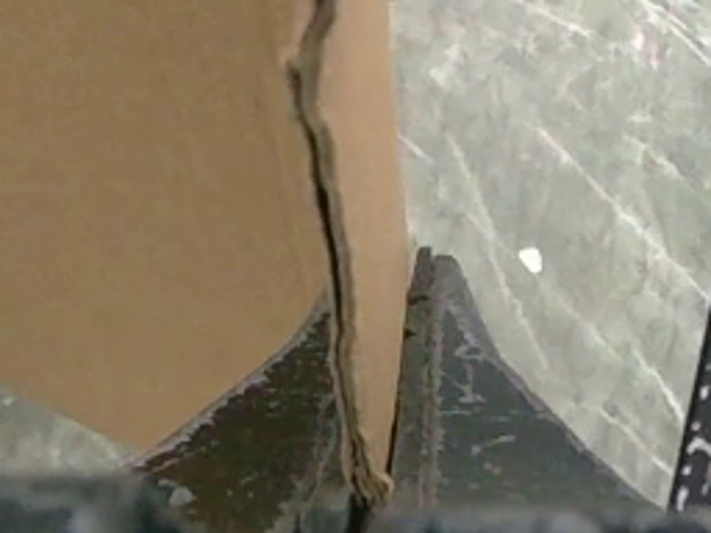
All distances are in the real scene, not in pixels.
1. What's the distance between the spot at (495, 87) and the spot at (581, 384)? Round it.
about 12 cm
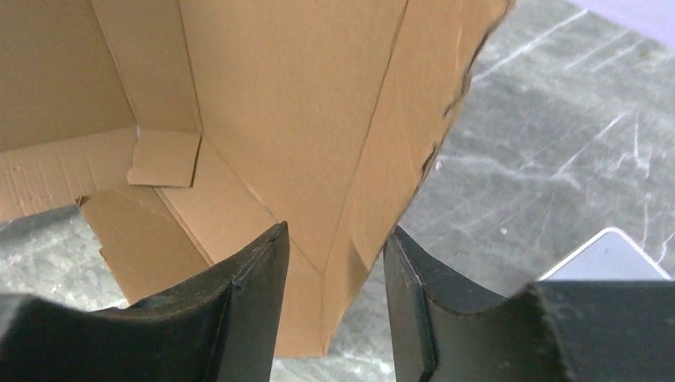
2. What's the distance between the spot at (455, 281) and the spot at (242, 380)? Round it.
about 5 cm
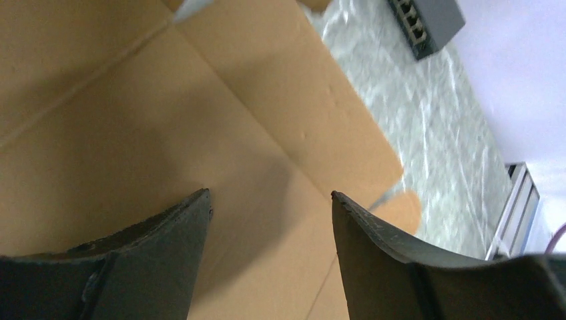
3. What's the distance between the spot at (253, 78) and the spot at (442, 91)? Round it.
about 28 cm
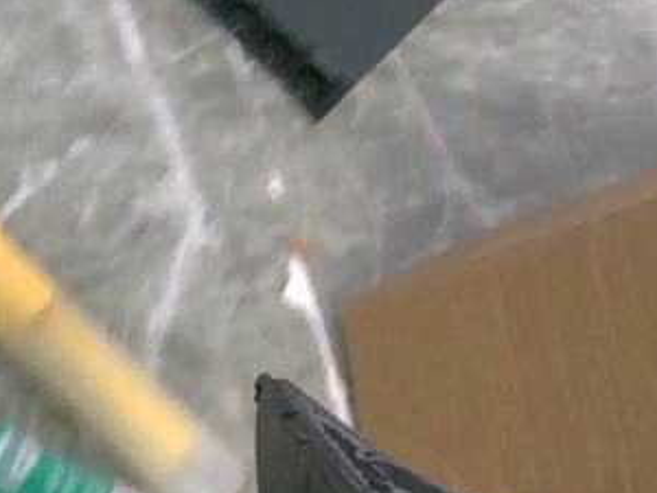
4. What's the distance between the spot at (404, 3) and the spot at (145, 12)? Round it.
about 9 cm
